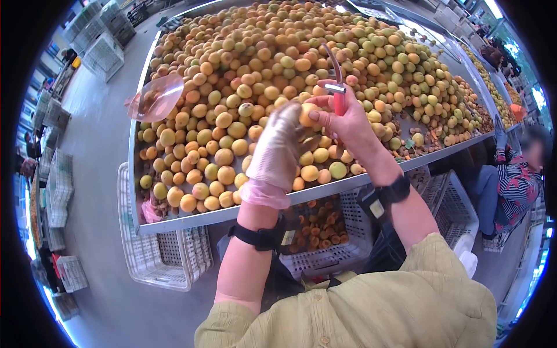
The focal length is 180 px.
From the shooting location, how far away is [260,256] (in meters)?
0.25

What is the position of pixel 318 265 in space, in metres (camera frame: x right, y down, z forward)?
(0.117, 0.326, 0.584)

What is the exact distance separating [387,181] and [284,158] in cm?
16.9

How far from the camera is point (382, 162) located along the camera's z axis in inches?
9.82

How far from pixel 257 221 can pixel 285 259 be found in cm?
54.7

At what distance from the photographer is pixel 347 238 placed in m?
0.77

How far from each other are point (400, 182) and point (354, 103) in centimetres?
14.7

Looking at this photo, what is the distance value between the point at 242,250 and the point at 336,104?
258 millimetres

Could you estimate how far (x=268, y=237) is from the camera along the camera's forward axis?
0.801ft

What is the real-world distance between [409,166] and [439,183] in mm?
509

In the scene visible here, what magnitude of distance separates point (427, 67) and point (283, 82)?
0.58 m

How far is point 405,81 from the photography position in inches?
19.06

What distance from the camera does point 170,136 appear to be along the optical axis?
384 mm

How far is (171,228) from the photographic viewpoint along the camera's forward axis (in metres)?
0.35

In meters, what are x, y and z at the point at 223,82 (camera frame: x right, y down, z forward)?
(-0.179, -0.266, 0.436)

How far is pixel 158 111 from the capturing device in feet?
1.27

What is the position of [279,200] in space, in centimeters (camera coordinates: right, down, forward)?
(-1.0, 3.3, 24.2)

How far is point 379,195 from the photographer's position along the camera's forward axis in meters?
0.27
